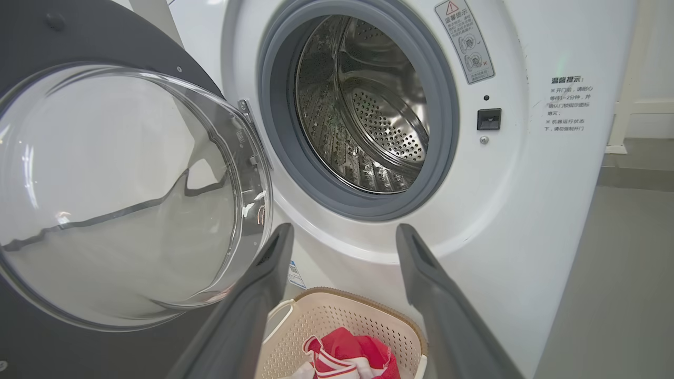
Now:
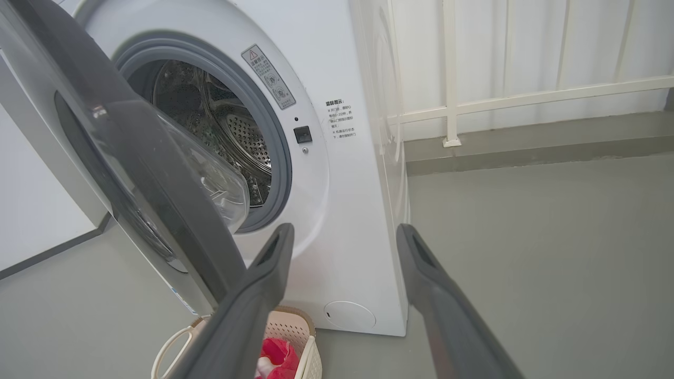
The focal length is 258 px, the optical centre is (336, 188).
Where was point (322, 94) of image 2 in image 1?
[550, 67]
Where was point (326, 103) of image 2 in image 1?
[553, 80]
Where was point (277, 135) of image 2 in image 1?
[449, 116]
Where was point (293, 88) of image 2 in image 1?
[497, 56]
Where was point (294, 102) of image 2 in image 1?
[491, 75]
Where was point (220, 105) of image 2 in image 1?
[350, 77]
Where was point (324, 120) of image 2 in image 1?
[538, 103]
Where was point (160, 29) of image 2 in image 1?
out of view
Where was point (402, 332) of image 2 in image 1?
out of view
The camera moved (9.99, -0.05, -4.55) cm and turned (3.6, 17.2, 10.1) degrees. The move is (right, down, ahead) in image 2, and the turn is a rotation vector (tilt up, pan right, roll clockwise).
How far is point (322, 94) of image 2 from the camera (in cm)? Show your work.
In image 1: (550, 67)
Lens distortion: too large to triangulate
Depth by eye ≈ 28.6 cm
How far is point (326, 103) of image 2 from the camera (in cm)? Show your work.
In image 1: (553, 80)
Lens distortion: too large to triangulate
Depth by eye ≈ 28.9 cm
